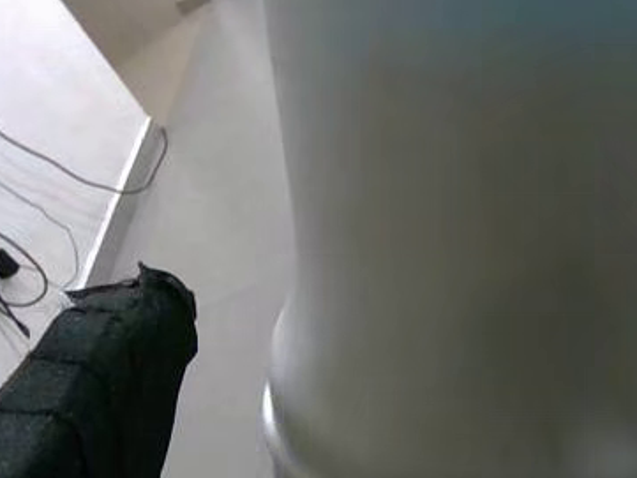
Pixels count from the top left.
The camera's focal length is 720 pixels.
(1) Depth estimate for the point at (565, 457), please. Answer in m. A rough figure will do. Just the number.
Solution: 0.06
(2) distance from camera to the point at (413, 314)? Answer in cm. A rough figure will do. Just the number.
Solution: 6
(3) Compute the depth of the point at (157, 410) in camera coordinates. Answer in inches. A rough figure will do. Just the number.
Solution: 3
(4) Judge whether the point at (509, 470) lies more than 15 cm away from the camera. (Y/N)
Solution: N
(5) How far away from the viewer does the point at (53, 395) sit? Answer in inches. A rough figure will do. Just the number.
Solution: 3
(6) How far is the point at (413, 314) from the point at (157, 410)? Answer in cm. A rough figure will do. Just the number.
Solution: 4
